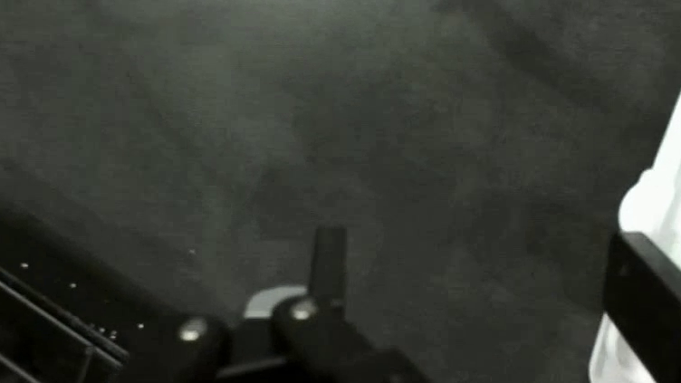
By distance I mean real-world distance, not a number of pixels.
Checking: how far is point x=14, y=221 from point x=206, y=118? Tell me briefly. Point x=14, y=221 and point x=206, y=118 are 131 millimeters apart.
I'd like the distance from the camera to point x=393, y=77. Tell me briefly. Measured from the camera, point x=393, y=77 is 246 millimeters away.
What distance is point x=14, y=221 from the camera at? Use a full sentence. In this image, the depth of point x=14, y=221 is roughly 340 millimeters.
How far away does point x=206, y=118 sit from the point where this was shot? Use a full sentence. From where the picture was taken, point x=206, y=118 is about 281 millimeters away.
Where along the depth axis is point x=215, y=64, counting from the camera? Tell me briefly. The camera is separated from point x=215, y=64 by 272 millimeters.
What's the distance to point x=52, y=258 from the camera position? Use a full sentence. From the viewpoint of this photo, point x=52, y=258 is 304 millimeters away.
